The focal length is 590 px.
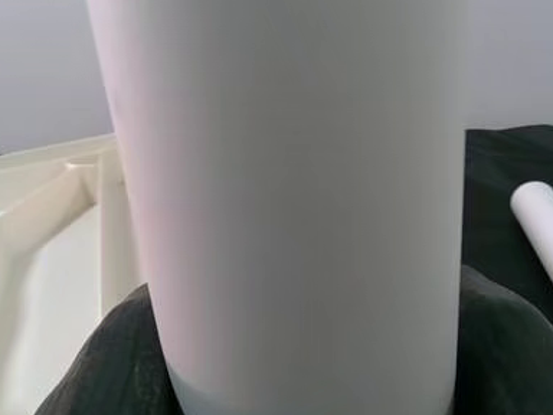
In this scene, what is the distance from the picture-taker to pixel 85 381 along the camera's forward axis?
0.199 ft

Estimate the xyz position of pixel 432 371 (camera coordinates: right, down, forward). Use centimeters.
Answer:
(1.7, 1.8, 6.3)

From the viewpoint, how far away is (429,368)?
6.2 centimetres

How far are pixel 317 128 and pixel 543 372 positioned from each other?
0.035 m

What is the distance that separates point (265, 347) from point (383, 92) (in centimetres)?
2.7

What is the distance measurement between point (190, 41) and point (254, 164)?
1.3 cm

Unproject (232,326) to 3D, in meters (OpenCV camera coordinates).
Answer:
(-0.004, 0.012, 0.058)

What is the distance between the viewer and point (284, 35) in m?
0.053

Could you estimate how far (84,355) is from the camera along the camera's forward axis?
6.6 centimetres

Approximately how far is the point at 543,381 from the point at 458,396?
1.2cm

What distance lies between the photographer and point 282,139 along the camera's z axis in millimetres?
54

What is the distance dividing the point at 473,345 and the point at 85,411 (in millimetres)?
44

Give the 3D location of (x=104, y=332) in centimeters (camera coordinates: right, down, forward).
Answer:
(-2.1, 1.5, 6.8)

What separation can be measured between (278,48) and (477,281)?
0.041 metres

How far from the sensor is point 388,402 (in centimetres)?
6.0

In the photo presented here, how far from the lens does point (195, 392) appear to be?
0.209ft

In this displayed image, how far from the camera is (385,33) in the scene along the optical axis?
0.180 feet

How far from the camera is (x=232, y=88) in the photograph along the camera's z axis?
5.4 centimetres
